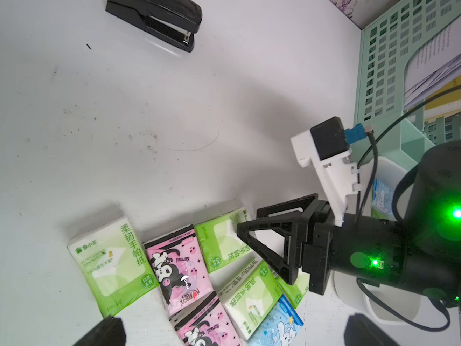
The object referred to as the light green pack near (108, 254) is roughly 7 centimetres long.
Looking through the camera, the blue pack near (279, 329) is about 30 centimetres away.
